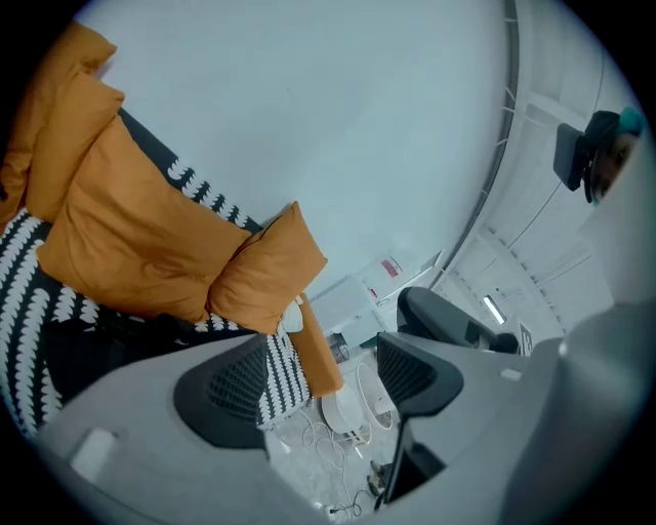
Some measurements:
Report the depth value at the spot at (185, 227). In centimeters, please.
34.3

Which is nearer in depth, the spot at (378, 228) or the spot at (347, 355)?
spot at (378, 228)

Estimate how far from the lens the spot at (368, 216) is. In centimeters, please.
95.8

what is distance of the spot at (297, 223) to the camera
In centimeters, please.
64.6

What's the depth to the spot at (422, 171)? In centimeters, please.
84.7

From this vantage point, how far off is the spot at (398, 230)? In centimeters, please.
124.8

